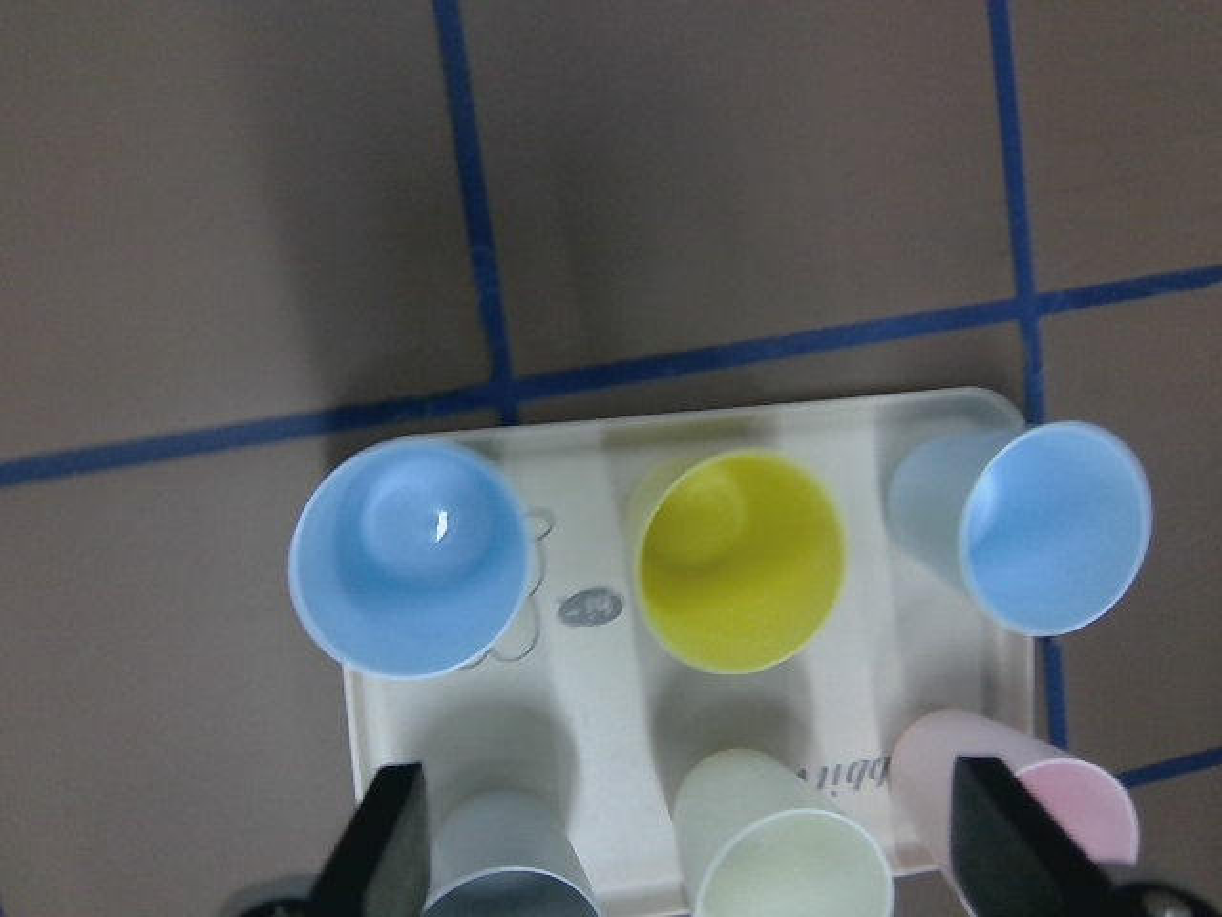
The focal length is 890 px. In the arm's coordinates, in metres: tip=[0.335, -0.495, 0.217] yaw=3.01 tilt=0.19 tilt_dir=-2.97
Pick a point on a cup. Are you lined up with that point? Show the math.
Cup: at (1033, 516)
Going straight down, the gripper lands at: (558, 569)
Offset right in the image ≈ 0.195 m
Offset up in the image ≈ 0.019 m
Image right, in the arm's axes = (cos(yaw), sin(yaw)) = (cos(3.01), sin(3.01)) = (-0.991, 0.131)
Image up, in the arm's axes = (-sin(yaw), cos(yaw)) = (-0.131, -0.991)
Move = offset right · image right + offset up · image up = 0.195 · (-0.991, 0.131) + 0.019 · (-0.131, -0.991) = (-0.196, 0.007) m
Goal = tip + move = (0.335, -0.495) + (-0.196, 0.007) = (0.139, -0.488) m
Length of the move = √((-0.196)² + 0.007²) = 0.196 m
Lined up (within 0.02 m)? 0.196 ≥ 0.02, so no
